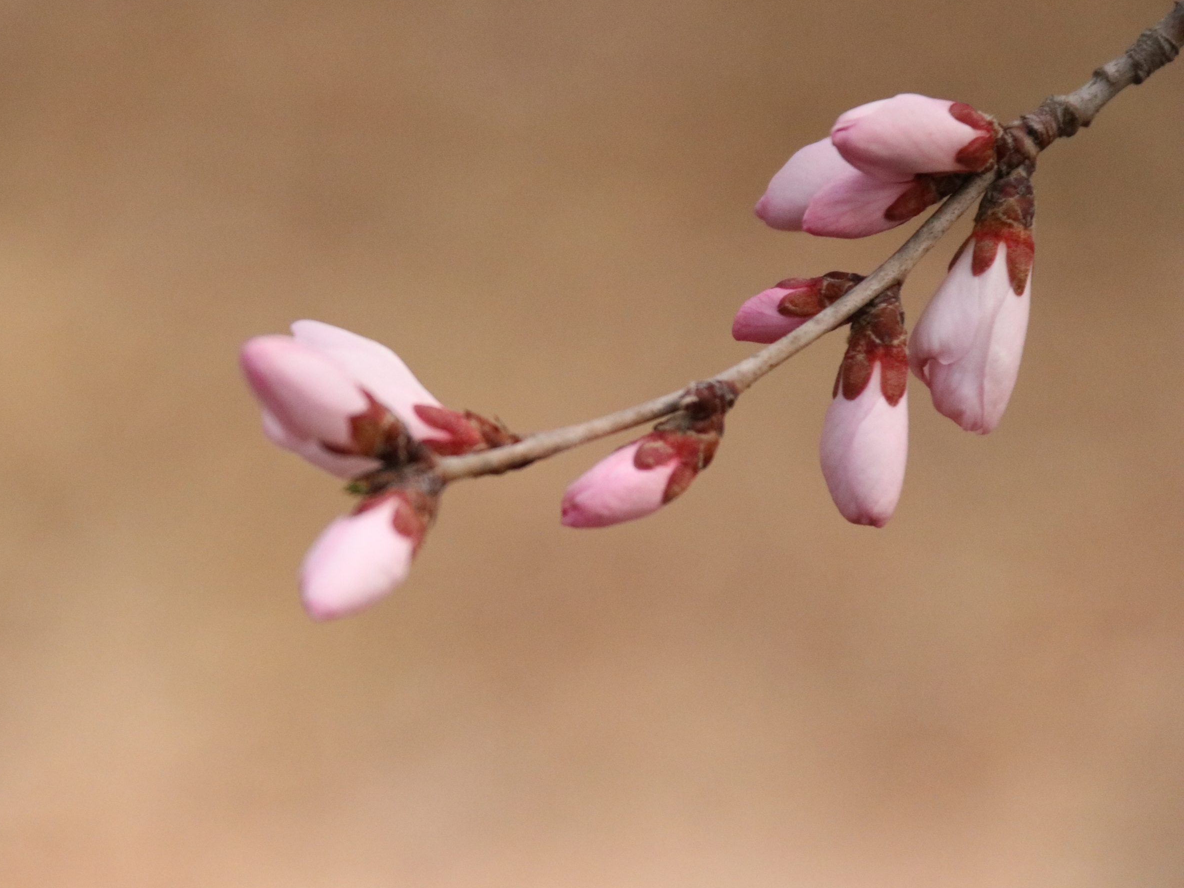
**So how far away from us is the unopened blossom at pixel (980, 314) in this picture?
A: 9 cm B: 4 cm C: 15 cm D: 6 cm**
A

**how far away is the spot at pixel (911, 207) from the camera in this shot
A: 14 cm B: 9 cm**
B

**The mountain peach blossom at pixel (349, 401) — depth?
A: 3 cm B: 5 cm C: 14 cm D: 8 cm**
D

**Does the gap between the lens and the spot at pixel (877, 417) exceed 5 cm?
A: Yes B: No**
A

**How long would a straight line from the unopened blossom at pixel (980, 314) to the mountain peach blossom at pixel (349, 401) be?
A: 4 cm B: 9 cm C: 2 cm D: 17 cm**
A

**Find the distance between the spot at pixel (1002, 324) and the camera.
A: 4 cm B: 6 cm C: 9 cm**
C

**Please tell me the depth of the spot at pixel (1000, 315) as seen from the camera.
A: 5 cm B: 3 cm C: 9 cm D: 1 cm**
C

